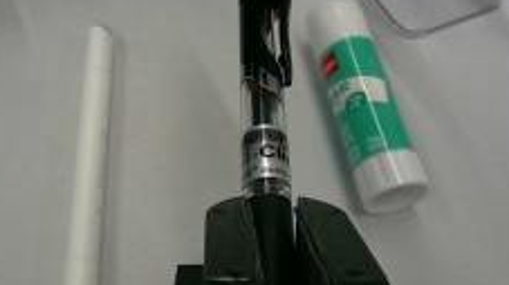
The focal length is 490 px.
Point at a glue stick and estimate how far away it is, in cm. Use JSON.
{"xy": [364, 106], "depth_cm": 19.0}
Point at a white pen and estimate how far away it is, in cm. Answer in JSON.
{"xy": [88, 176], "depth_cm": 19.2}
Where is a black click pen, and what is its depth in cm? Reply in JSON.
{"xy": [265, 106], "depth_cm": 11.0}
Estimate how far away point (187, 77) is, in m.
0.228
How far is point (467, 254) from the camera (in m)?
0.188
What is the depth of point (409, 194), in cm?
18.4
